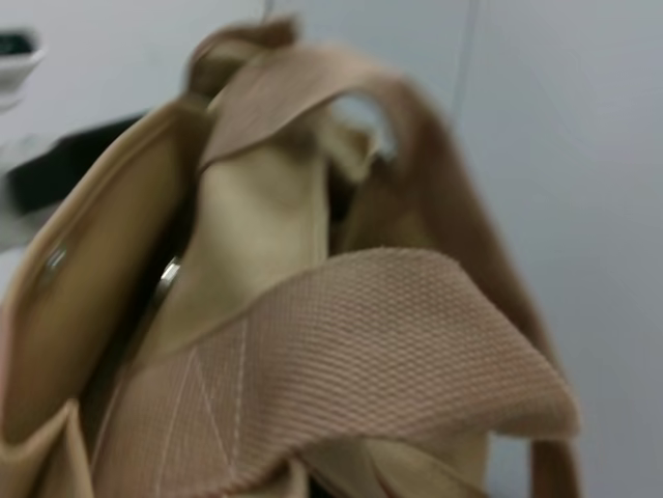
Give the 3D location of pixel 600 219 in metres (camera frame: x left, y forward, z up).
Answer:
(-0.237, 0.572, 0.028)

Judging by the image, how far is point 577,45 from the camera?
59.2 cm

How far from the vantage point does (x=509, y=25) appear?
0.642m

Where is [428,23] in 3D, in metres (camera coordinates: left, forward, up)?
(-0.099, 0.699, 0.251)

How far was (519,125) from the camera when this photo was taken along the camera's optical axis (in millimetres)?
632

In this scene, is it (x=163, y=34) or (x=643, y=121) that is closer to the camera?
(x=643, y=121)

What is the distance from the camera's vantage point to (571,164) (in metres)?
0.593

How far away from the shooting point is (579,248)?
58.5 centimetres

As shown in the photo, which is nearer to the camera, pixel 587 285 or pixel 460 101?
pixel 587 285

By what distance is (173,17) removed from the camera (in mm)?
770

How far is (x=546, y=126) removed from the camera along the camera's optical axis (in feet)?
2.006

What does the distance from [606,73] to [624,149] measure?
0.240 feet

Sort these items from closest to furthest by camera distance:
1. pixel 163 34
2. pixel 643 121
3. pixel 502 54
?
pixel 643 121
pixel 502 54
pixel 163 34

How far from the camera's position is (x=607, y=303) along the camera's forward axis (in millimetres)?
565

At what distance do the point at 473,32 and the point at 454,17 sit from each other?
30 mm

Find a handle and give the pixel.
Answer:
[353,352]

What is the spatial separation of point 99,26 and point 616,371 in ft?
2.143

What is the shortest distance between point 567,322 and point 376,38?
38.8 centimetres
